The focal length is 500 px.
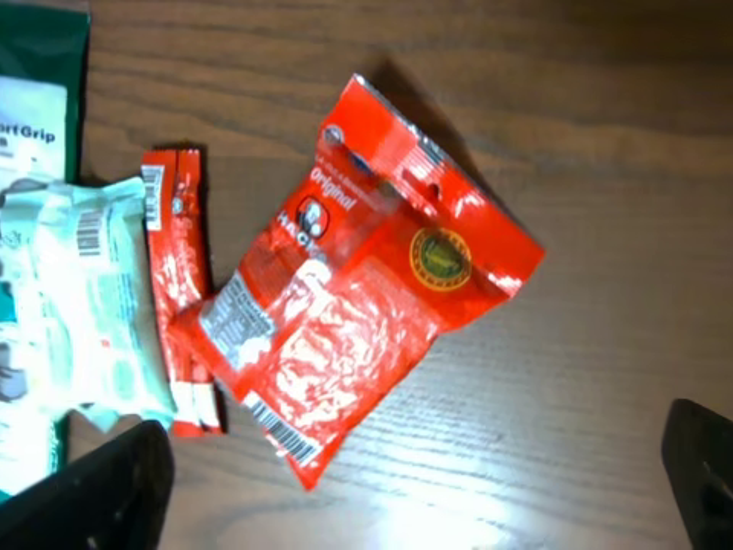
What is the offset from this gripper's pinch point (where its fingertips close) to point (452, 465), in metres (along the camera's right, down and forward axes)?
(0.036, 0.061, 0.151)

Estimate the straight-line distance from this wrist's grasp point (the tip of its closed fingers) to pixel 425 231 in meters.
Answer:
0.128

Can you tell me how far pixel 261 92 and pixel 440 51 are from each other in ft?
0.291

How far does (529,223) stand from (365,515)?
0.174m

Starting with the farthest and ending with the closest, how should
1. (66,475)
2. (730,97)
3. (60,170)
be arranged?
1. (60,170)
2. (730,97)
3. (66,475)

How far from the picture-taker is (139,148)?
0.268 m

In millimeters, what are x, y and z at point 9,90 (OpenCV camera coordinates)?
(-188, -97, 275)

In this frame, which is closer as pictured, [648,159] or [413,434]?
[648,159]

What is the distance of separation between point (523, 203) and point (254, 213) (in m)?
0.132

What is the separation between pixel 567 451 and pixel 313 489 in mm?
134

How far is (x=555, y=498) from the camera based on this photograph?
233 mm

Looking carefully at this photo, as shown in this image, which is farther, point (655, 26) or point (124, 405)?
point (124, 405)

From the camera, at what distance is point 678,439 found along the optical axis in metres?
0.084

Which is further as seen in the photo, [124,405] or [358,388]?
[124,405]

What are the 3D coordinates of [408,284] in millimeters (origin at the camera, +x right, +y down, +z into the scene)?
(18, 4, 204)

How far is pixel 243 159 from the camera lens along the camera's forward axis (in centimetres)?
25.3

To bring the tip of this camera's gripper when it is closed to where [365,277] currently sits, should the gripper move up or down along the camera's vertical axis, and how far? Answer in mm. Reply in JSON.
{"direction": "up", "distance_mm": 33}

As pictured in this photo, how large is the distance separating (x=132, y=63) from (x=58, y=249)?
4.02 inches

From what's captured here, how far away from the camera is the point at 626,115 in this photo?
0.656 feet

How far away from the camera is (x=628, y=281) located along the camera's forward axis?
8.24 inches

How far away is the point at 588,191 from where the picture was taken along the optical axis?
209 millimetres

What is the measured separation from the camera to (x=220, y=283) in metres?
0.267

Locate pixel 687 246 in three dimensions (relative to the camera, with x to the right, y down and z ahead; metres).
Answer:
(0.137, -0.012, 0.200)

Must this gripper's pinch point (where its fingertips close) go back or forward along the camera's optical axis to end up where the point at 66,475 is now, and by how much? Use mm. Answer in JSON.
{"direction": "back", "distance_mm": 19}

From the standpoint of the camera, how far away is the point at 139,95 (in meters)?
0.264

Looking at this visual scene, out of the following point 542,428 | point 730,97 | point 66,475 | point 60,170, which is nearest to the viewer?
point 66,475

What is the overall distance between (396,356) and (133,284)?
0.465 feet
